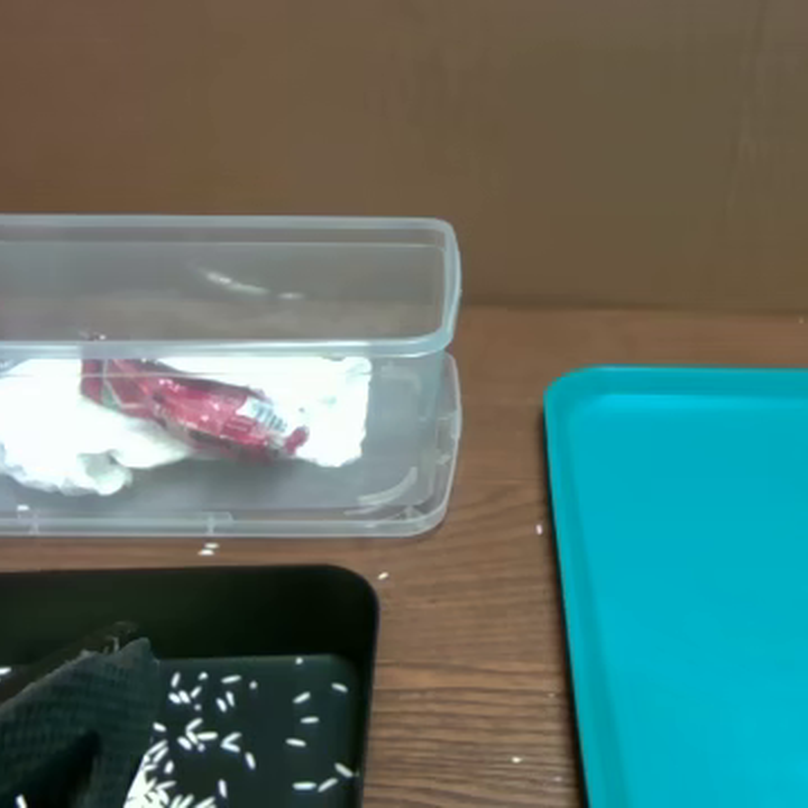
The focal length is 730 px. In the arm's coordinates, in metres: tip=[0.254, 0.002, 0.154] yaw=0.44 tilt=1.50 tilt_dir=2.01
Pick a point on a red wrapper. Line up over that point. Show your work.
Red wrapper: pixel (194, 409)
Spot straight below the gripper: below the picture
Gap right in the picture ≈ -0.142 m
Gap up in the picture ≈ 0.224 m
Picture right, in the arm's axes = (cos(yaw), sin(yaw)) = (cos(0.44), sin(0.44)) = (0.905, 0.426)
Picture up, in the arm's axes = (-sin(yaw), cos(yaw)) = (-0.426, 0.905)
Move = gap right × picture right + gap up × picture up = -0.142 × (0.905, 0.426) + 0.224 × (-0.426, 0.905) = (-0.224, 0.142) m
New position = tip + move = (0.254, 0.002) + (-0.224, 0.142) = (0.030, 0.144) m
Length of the move = √((-0.224)² + 0.142²) = 0.265 m
Lined up already (within 0.02 m)? 0.265 ≥ 0.02, so no
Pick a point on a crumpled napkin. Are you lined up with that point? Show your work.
Crumpled napkin: pixel (25, 427)
Spot straight below the gripper: below the picture
Gap right in the picture ≈ -0.228 m
Gap up in the picture ≈ 0.228 m
Picture right, in the arm's axes = (cos(yaw), sin(yaw)) = (cos(0.44), sin(0.44)) = (0.905, 0.426)
Picture up, in the arm's axes = (-sin(yaw), cos(yaw)) = (-0.426, 0.905)
Move = gap right × picture right + gap up × picture up = -0.228 × (0.905, 0.426) + 0.228 × (-0.426, 0.905) = (-0.303, 0.109) m
New position = tip + move = (0.254, 0.002) + (-0.303, 0.109) = (-0.049, 0.111) m
Length of the move = √((-0.303)² + 0.109²) = 0.322 m
Lined up (within 0.02 m)? 0.322 ≥ 0.02, so no
